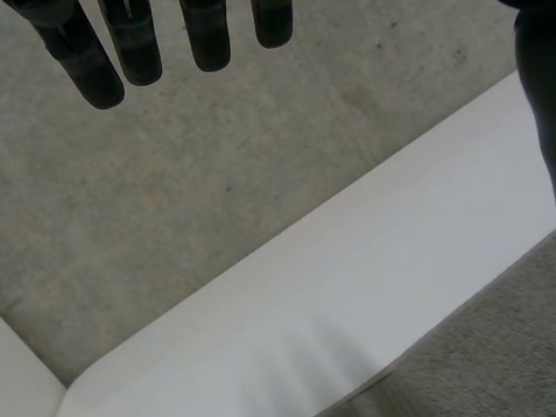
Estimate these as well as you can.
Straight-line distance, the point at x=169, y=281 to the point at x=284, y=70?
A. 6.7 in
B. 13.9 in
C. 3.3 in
B. 13.9 in

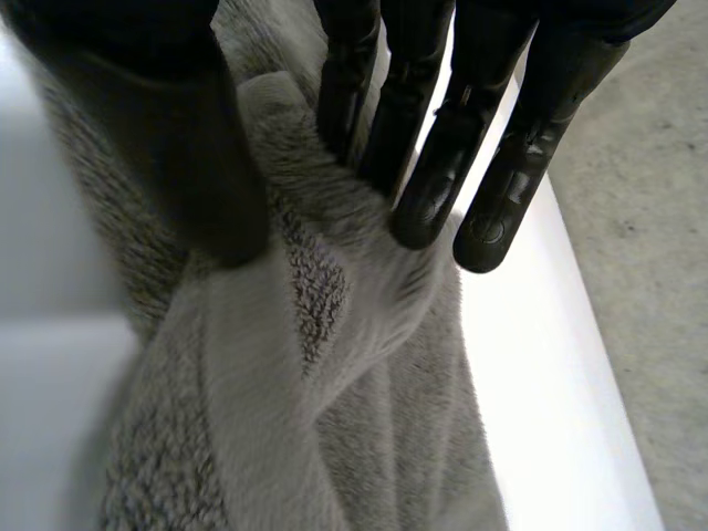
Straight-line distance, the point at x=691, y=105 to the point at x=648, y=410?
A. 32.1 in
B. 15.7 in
B. 15.7 in

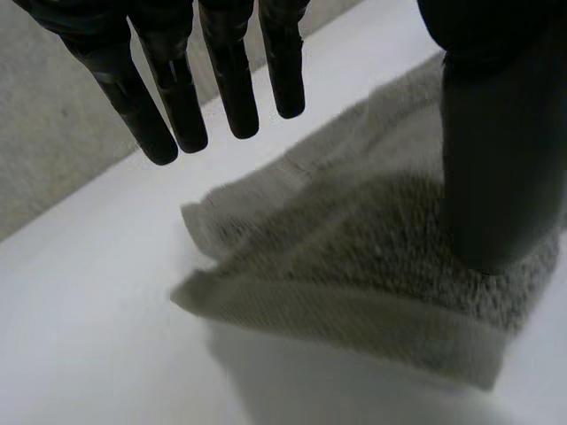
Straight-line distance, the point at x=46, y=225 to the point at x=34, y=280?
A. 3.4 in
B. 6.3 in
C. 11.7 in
B. 6.3 in

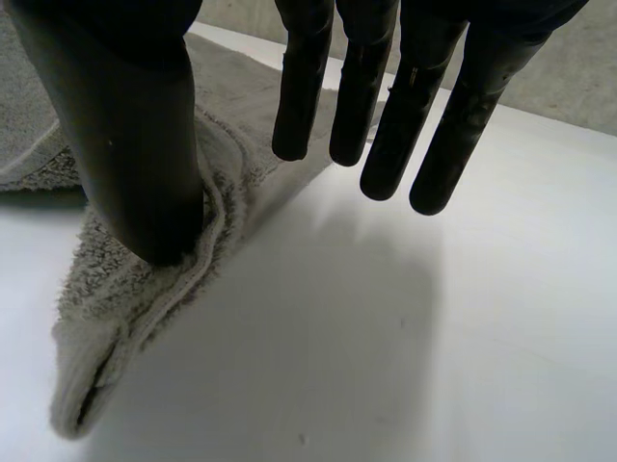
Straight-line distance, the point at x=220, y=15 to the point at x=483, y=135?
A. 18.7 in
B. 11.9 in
A. 18.7 in

